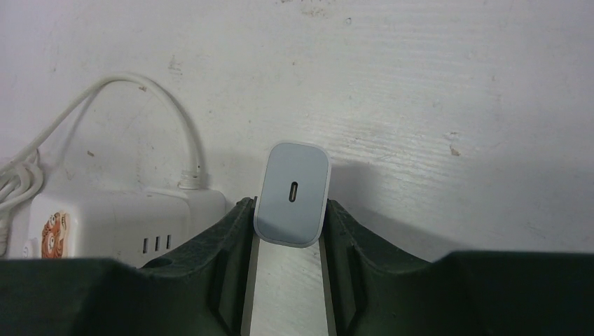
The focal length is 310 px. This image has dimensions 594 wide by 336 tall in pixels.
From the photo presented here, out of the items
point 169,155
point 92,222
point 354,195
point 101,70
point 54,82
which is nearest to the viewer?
point 92,222

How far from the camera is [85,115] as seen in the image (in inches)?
11.65

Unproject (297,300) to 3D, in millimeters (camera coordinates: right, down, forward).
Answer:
(2, 77, 175)

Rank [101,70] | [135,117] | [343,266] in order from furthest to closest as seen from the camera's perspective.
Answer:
[101,70]
[135,117]
[343,266]

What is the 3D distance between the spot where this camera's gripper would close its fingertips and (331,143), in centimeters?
4.5

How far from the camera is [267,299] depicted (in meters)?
0.185

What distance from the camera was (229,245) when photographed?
0.087 metres

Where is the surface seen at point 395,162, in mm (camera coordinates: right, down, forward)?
(51, -2, 154)

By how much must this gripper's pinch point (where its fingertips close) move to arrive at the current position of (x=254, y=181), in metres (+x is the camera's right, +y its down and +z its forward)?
(-0.023, -0.009, 0.045)

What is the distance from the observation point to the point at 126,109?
10.38 inches

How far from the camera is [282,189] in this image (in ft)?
0.397

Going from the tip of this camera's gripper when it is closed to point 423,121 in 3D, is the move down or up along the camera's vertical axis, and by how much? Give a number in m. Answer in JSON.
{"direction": "up", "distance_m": 0.041}

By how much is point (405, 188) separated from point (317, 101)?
6.9cm

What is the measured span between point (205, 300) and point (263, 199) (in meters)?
0.060

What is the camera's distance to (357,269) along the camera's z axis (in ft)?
0.226

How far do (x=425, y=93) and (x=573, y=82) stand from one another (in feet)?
0.184

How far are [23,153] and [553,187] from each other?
1.459 feet

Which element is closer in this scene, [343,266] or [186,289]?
[186,289]

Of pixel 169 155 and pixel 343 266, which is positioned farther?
pixel 169 155

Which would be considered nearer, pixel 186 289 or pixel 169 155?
pixel 186 289

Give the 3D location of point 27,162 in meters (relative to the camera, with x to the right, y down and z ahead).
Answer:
(-0.285, -0.005, 0.320)

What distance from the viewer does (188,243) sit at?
0.090 metres

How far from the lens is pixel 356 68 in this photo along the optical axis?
16.7 cm

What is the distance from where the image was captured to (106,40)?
28.6 centimetres

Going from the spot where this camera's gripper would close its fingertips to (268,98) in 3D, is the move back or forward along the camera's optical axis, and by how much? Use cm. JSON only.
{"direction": "forward", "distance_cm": 4.4}

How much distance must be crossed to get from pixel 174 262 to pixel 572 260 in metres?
0.073

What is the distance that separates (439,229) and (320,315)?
8.0cm
